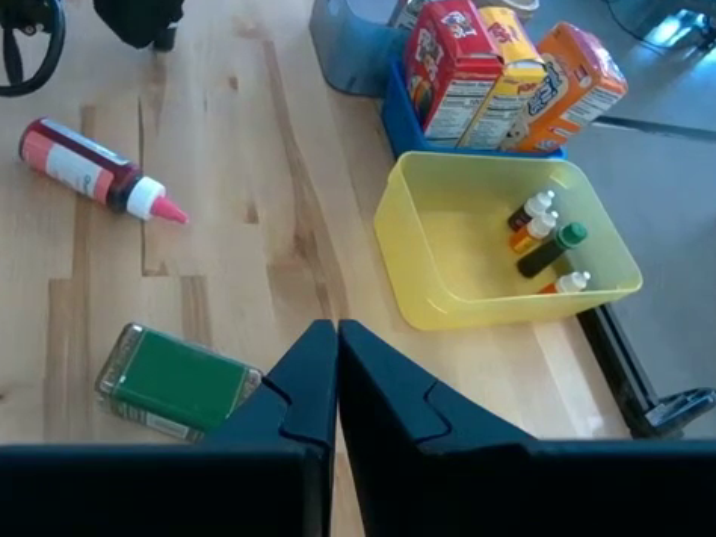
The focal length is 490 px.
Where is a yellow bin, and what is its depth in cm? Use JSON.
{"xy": [423, 250], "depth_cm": 33.1}
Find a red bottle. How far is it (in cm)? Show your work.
Pixel: (83, 162)
Endpoints: (22, 133), (186, 220)
Size in pixels = √((186 − 22)² + (220 − 133)²) = 186 px
Actual size ≈ 11.9 cm
Distance from the camera = focal length × actual size / size in pixels = 490 × 11.9 / 186 = 31.3 cm
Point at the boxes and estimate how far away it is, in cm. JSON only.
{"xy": [499, 83], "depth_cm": 36.7}
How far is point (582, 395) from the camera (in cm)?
38.3
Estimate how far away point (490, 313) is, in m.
0.349
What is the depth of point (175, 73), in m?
0.436
